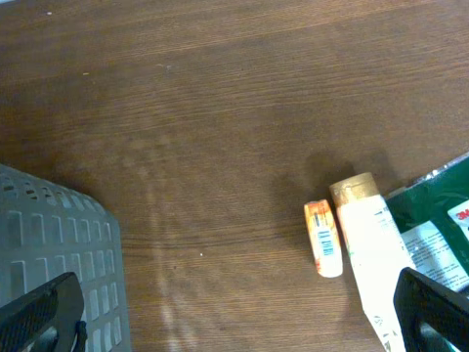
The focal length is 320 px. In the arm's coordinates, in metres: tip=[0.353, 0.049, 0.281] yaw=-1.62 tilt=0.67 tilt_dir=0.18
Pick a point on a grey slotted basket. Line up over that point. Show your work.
Grey slotted basket: pixel (19, 230)
Where the gripper would land: (281, 251)
Gap right in the image ≈ -0.177 m
Gap up in the image ≈ 0.018 m
Image right, in the arm's axes = (cos(yaw), sin(yaw)) = (cos(-1.62), sin(-1.62)) = (-0.049, -0.999)
Image up, in the arm's axes = (-sin(yaw), cos(yaw)) = (0.999, -0.049)
Move = gap right × image right + gap up × image up = -0.177 × (-0.049, -0.999) + 0.018 × (0.999, -0.049) = (0.027, 0.176) m
Goal = tip + move = (0.353, 0.049) + (0.027, 0.176) = (0.380, 0.225) m
Distance to move = √(0.027² + 0.176²) = 0.178 m
Already lined up (within 0.02 m)? 0.178 ≥ 0.02, so no
